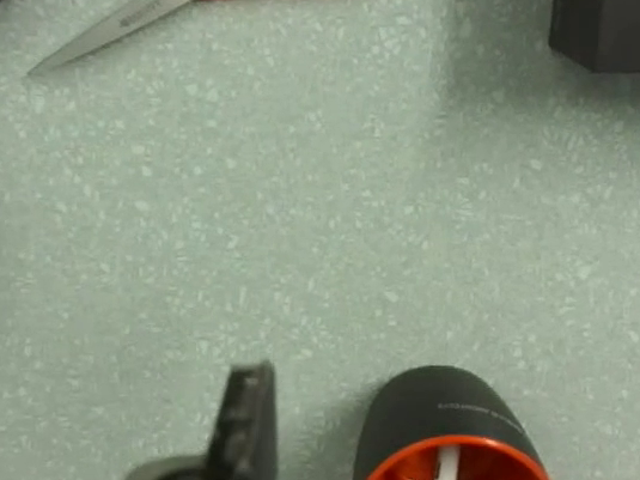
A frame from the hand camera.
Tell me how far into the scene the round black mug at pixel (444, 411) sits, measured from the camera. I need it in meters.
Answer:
0.371 m
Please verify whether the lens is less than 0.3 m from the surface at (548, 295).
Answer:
no
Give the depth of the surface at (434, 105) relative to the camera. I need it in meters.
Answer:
0.394 m
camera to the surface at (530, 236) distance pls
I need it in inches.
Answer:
16.2 in
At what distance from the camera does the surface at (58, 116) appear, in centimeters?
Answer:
40.1 cm
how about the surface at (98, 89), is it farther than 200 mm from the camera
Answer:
yes
